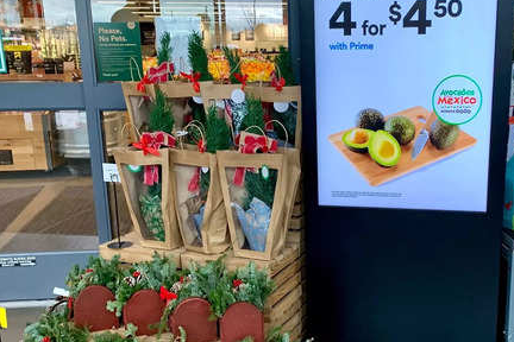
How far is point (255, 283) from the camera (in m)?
2.553
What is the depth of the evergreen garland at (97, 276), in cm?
283.8
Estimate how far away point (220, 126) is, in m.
2.697
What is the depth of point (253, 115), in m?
2.672
